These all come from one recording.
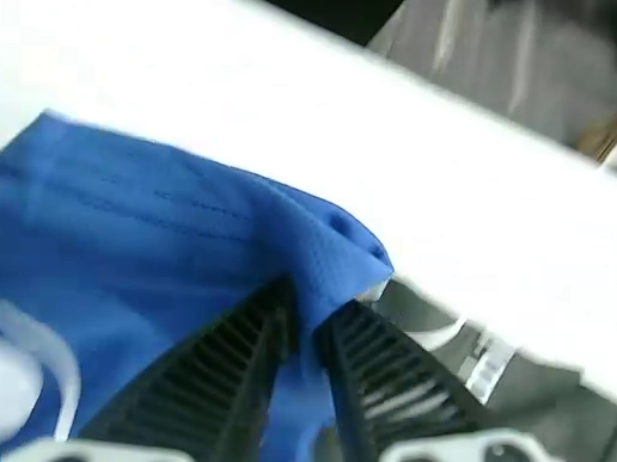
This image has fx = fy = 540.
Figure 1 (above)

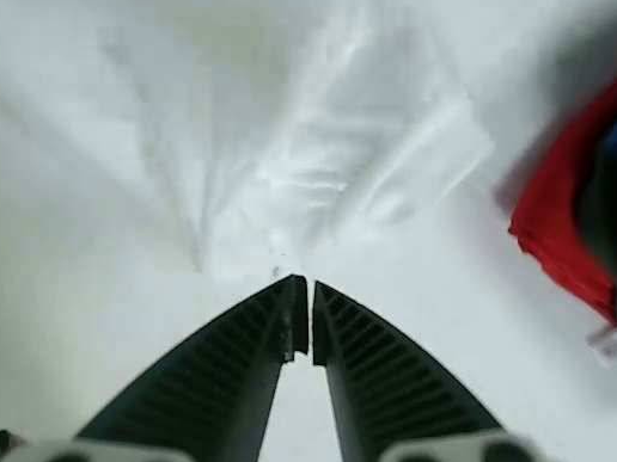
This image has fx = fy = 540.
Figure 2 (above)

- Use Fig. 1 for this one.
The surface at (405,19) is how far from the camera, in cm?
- Somewhere near 144.0 cm.
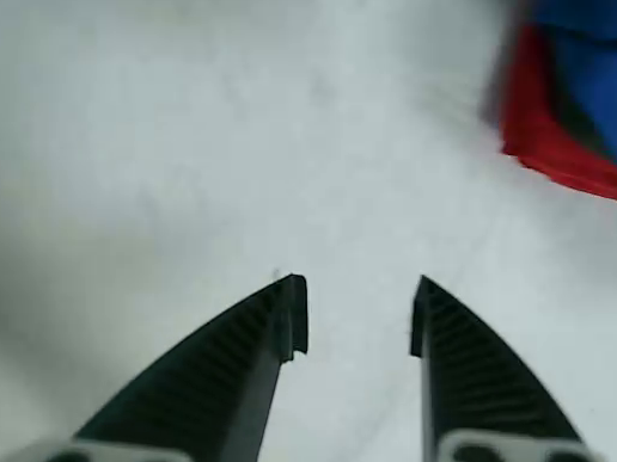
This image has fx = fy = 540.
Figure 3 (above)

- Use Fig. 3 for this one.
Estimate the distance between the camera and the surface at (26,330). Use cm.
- Close to 24.4 cm.
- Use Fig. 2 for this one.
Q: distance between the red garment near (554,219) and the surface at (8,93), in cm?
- roughly 18.6 cm
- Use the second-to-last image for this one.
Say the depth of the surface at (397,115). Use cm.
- Its depth is about 18.7 cm.
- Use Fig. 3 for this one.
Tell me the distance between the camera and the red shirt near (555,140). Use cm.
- Roughly 17.1 cm from the viewpoint.
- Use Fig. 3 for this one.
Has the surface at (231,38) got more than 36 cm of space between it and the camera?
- No
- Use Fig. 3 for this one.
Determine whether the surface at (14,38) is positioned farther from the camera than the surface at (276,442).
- No
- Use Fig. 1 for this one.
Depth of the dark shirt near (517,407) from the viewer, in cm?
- The depth is 30.4 cm.
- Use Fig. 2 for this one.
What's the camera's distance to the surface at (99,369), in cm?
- Approximately 21.9 cm.
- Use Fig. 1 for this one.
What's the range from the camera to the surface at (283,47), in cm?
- The surface at (283,47) sits about 33.1 cm away.
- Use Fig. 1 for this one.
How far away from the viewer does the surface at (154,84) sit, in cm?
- Depth: 30.0 cm.
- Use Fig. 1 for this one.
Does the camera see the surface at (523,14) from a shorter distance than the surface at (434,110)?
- No
